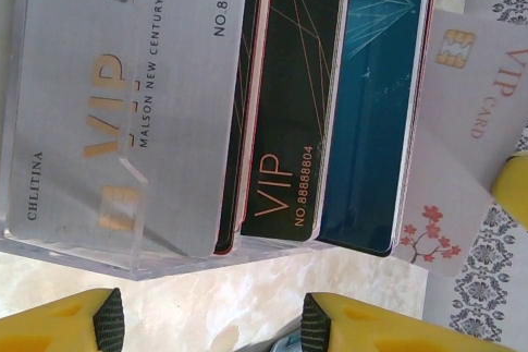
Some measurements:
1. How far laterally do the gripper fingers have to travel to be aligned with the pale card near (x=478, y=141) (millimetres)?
87 mm to the right.
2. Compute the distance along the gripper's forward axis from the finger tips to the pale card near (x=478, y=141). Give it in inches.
2.3 in from the fingertips.
